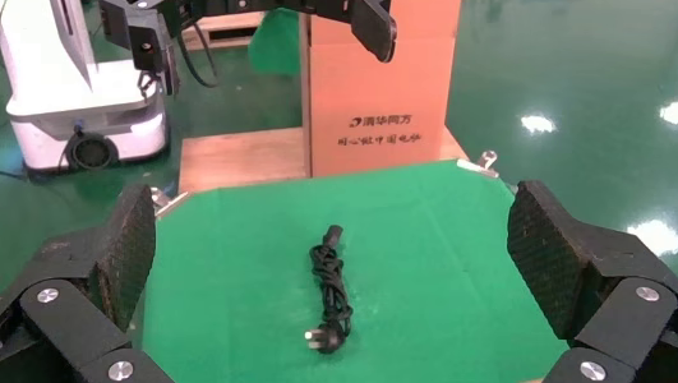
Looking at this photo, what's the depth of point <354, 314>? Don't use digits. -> Seventy-four centimetres.
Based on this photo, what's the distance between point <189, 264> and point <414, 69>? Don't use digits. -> Eighty-nine centimetres.
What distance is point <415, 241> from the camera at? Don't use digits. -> Eighty-six centimetres.
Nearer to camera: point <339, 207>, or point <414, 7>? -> Point <339, 207>.
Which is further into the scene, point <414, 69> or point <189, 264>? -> Point <414, 69>.
